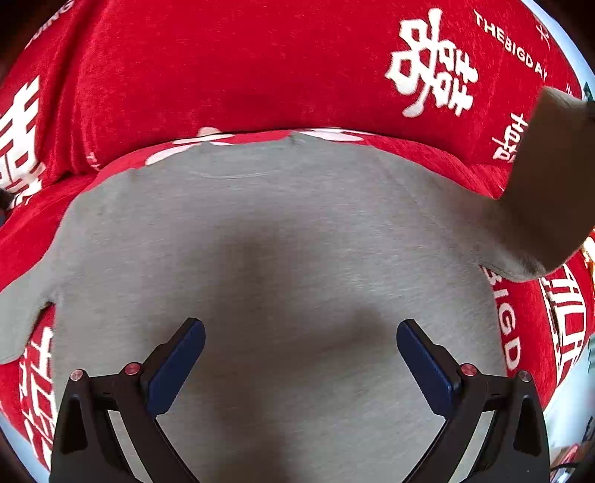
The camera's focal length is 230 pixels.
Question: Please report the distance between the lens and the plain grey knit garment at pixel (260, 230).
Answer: 18.7 cm.

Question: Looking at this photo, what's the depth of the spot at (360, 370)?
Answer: 12.7 cm.

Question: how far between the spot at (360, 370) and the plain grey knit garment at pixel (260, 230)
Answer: 13.0 cm.

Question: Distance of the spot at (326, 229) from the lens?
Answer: 19.0 cm.

